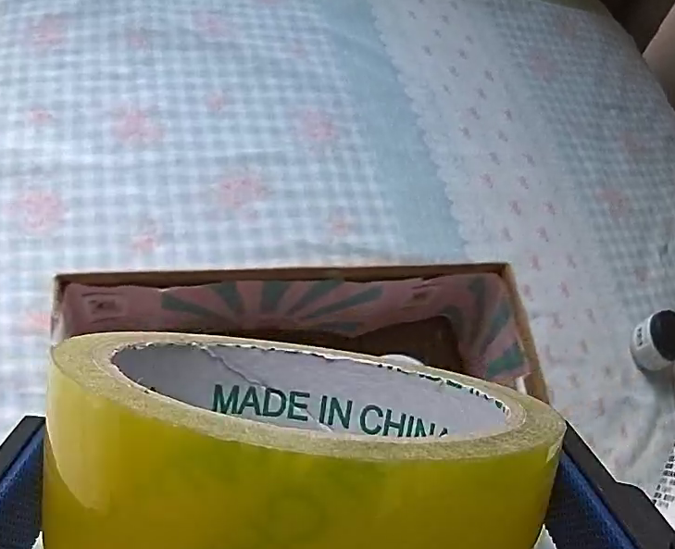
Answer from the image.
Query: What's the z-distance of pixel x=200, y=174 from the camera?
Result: approximately 48 centimeters
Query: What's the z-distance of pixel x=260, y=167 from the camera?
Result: approximately 50 centimeters
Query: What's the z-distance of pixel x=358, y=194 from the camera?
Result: approximately 52 centimeters
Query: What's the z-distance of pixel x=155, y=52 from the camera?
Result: approximately 52 centimeters
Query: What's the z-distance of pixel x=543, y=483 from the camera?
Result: approximately 9 centimeters
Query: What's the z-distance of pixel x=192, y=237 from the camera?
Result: approximately 45 centimeters
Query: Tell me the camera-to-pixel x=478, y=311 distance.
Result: approximately 45 centimeters
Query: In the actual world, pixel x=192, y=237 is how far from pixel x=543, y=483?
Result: approximately 40 centimeters
